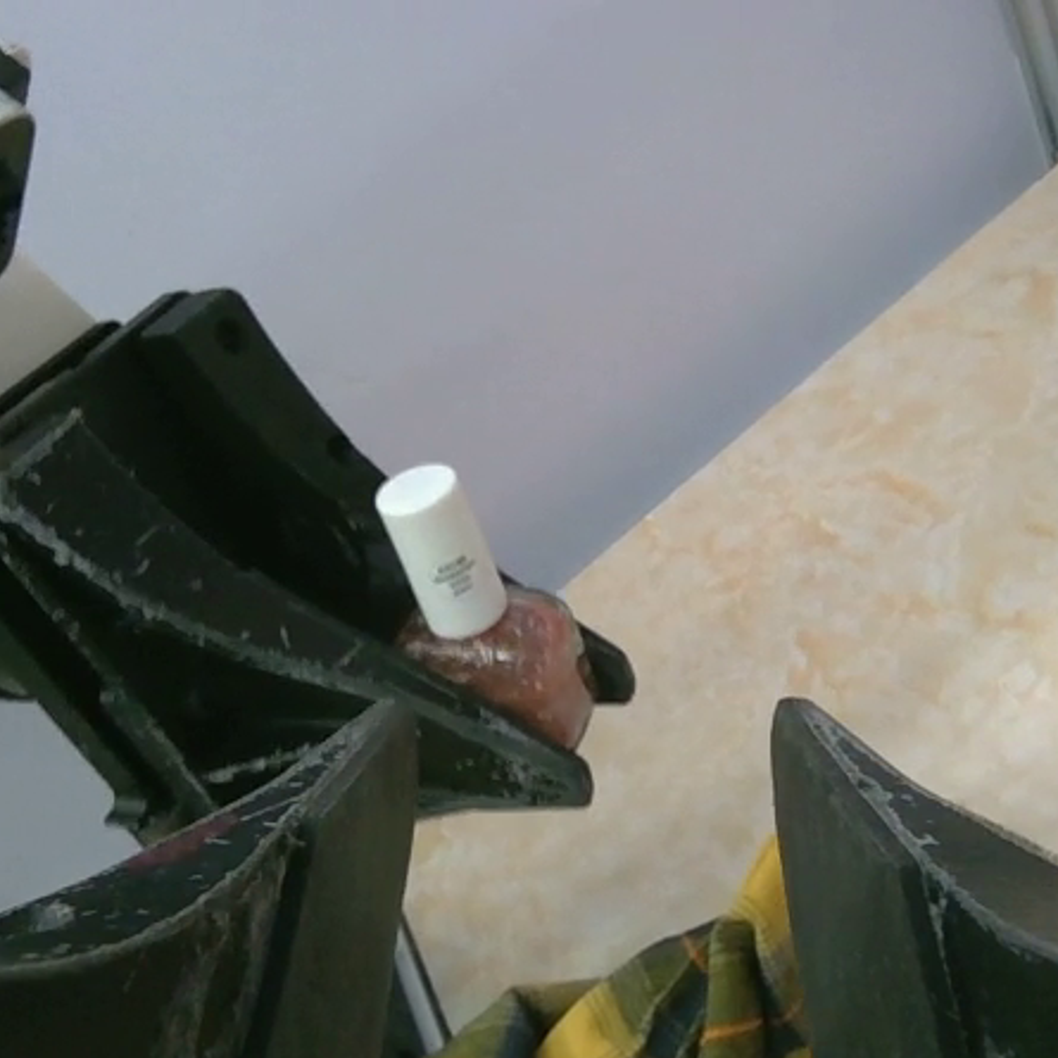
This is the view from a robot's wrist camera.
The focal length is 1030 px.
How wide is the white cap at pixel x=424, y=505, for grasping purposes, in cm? 1.5 cm
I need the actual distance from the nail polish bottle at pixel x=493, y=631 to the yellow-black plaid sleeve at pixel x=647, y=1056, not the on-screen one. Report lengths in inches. 9.7 in
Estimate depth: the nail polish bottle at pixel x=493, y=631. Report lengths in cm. 19.9 cm
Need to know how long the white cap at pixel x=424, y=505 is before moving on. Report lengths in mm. 34 mm
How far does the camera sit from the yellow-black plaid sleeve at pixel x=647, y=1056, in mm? 378 mm
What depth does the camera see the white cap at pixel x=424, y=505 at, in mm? 180 mm
